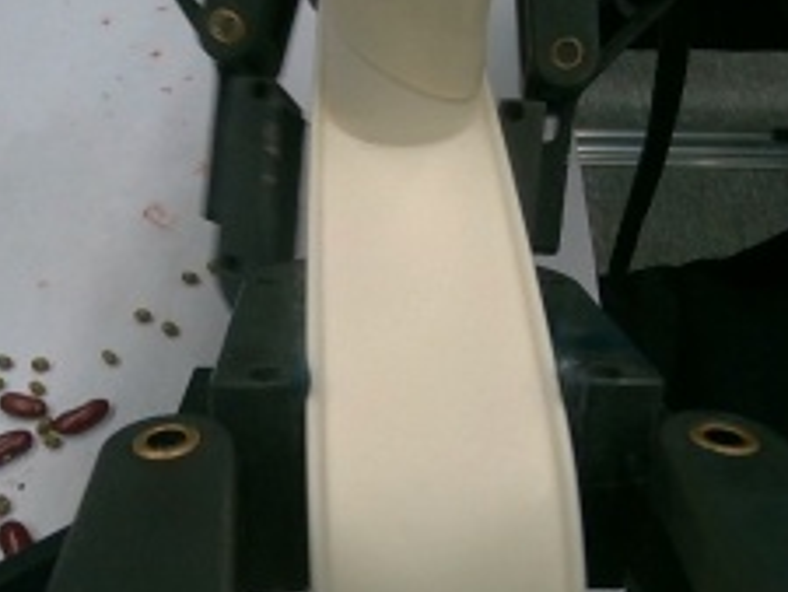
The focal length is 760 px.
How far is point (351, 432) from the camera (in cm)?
7.5
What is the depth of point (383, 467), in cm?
7.3
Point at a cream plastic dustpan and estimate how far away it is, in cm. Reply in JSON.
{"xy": [450, 576], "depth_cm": 6.9}
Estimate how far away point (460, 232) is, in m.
0.089
